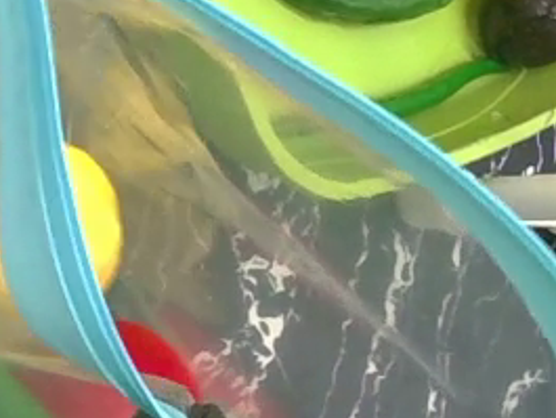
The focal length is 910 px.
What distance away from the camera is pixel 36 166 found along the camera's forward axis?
0.097m

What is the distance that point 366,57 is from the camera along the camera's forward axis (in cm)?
56.6

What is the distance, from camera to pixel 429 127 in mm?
567

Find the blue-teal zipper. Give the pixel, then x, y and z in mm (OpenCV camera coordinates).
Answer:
[24, 202], at (-28, -1, 97)

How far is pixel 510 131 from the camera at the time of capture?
53.1 centimetres

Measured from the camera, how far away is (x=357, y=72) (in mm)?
561

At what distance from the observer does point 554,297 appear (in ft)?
0.397

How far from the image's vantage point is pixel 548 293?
0.398ft
